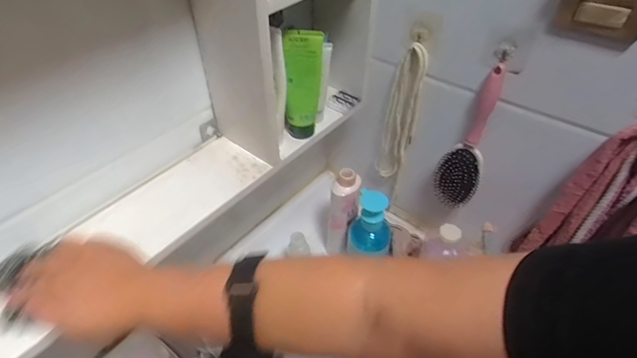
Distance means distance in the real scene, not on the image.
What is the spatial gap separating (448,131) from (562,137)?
15.5 cm

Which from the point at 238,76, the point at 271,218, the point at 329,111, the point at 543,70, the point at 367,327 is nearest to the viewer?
the point at 367,327

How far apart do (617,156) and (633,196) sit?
2.09 inches

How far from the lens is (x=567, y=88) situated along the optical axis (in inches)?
19.63

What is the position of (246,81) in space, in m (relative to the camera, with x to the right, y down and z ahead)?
(-0.083, -0.112, 0.448)

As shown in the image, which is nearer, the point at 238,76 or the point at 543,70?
the point at 238,76

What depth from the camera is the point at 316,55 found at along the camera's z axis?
47.9 centimetres

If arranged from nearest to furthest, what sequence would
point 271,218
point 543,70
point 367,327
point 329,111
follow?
point 367,327
point 543,70
point 329,111
point 271,218

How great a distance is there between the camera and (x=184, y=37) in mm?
478

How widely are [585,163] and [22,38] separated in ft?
2.568

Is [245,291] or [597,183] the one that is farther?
[597,183]

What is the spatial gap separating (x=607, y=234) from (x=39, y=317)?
64.0cm

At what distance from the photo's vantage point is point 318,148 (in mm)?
824

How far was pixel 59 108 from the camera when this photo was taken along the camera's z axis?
60.6 cm

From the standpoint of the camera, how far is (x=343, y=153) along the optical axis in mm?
822

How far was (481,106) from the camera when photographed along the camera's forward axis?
1.892 ft

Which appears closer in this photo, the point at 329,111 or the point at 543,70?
the point at 543,70

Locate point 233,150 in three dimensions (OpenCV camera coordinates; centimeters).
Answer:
(-11.8, -3.9, 54.2)

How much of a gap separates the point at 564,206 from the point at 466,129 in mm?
171

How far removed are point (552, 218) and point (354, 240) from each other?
29.7 cm

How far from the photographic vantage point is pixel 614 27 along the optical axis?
0.438 m

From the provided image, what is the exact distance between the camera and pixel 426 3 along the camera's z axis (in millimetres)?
711

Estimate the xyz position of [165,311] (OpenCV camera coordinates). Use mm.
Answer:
(-133, 115, 341)
